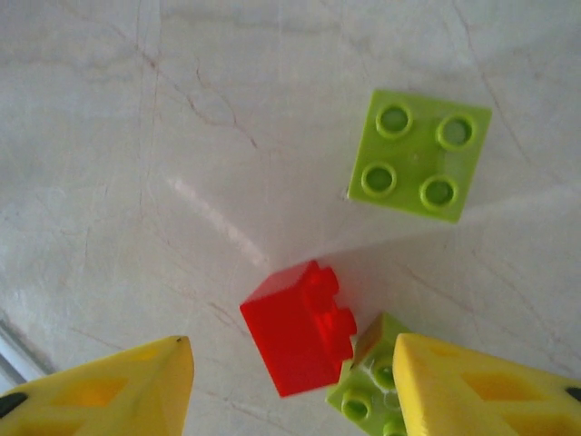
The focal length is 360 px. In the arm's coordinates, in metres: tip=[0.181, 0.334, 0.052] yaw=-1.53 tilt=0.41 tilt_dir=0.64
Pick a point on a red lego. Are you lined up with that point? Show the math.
Red lego: pixel (301, 331)
Where the gripper would land: (300, 336)
Offset right in the picture ≈ 0.001 m
Offset up in the picture ≈ 0.001 m
Picture right, in the arm's axes = (cos(yaw), sin(yaw)) = (cos(-1.53), sin(-1.53)) = (0.041, -0.999)
Picture up, in the arm's axes = (-sin(yaw), cos(yaw)) = (0.999, 0.041)
Move = offset right × picture right + offset up × picture up = 0.001 × (0.041, -0.999) + 0.001 × (0.999, 0.041) = (0.001, -0.001) m
Target = tip + move = (0.181, 0.334) + (0.001, -0.001) = (0.182, 0.333) m
Distance to move = √(0.001² + (-0.001)²) = 0.001 m
Lined up (within 0.02 m)? 0.001 < 0.02, so yes
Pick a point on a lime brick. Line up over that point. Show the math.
Lime brick: pixel (420, 145)
Where the gripper would land: (300, 336)
Offset right in the picture ≈ 0.032 m
Offset up in the picture ≈ 0.053 m
Picture right, in the arm's axes = (cos(yaw), sin(yaw)) = (cos(-1.53), sin(-1.53)) = (0.041, -0.999)
Picture up, in the arm's axes = (-sin(yaw), cos(yaw)) = (0.999, 0.041)
Move = offset right × picture right + offset up × picture up = 0.032 × (0.041, -0.999) + 0.053 × (0.999, 0.041) = (0.054, -0.030) m
Target = tip + move = (0.181, 0.334) + (0.054, -0.030) = (0.235, 0.304) m
Distance to move = √(0.054² + (-0.030)²) = 0.062 m
Lined up before the move (within 0.02 m)? 0.062 ≥ 0.02, so no
